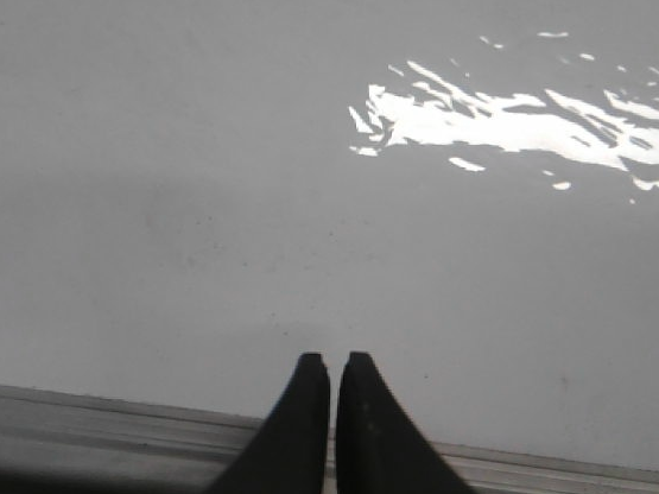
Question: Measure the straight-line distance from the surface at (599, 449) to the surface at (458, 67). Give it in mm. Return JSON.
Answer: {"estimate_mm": 117}

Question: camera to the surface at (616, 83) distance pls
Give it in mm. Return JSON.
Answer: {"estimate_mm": 180}

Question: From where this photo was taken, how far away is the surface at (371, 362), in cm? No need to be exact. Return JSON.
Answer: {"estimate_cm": 11}

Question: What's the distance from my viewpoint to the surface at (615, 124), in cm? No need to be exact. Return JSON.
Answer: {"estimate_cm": 18}

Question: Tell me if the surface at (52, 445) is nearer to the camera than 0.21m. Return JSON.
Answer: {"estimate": true}

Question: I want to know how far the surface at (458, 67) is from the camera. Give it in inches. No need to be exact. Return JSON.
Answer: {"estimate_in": 7}

